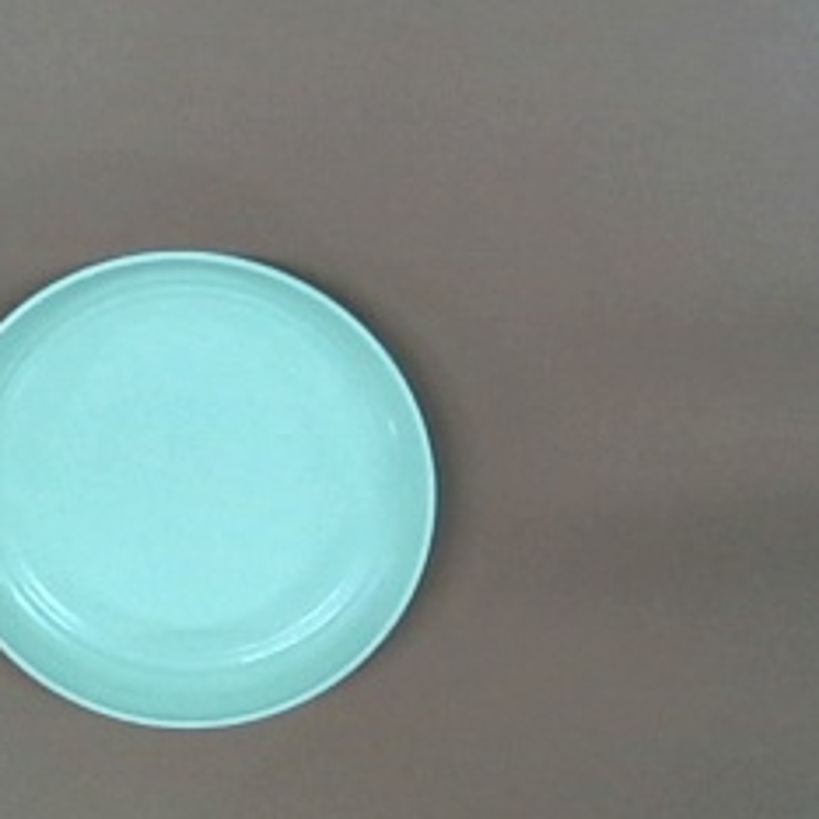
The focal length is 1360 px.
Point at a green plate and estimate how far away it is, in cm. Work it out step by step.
Location: (183, 488)
Opposite edges: (183, 253), (183, 726)
Size in the image = 726 − 253 = 473 px
Physical size ≈ 19.6 cm
Depth = focal length × physical size / size in the image = 1360 × 19.6 / 473 = 56.4 cm
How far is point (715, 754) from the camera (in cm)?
59.1
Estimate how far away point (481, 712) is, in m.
0.584
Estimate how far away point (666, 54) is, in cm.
52.0
